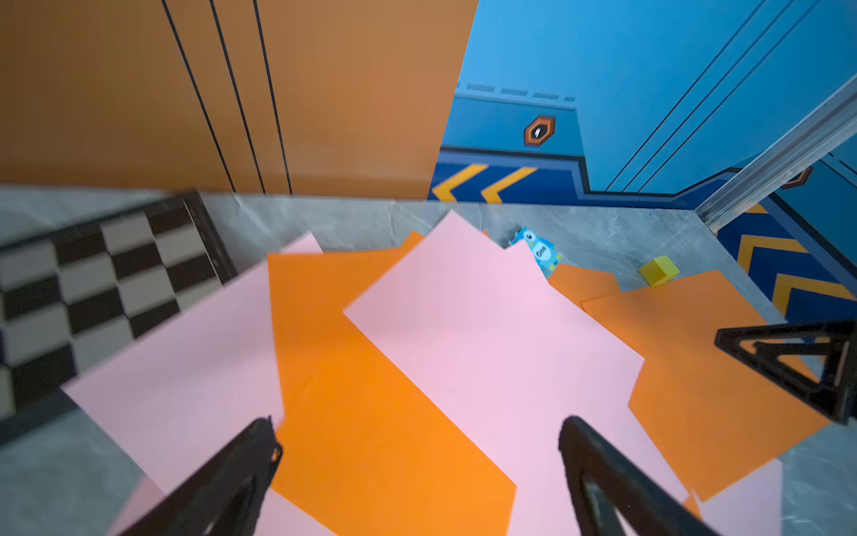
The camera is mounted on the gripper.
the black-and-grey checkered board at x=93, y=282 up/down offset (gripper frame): 43 millimetres down
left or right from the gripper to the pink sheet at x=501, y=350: right
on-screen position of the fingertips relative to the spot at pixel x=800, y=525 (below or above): above
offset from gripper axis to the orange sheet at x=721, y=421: 350 millimetres right and 220 millimetres down
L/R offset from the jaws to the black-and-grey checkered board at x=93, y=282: 283 millimetres left
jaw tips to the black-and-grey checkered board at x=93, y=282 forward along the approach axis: 164 millimetres
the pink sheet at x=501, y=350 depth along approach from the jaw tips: 199 millimetres
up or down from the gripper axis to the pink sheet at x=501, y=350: down
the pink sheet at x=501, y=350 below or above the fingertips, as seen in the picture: above
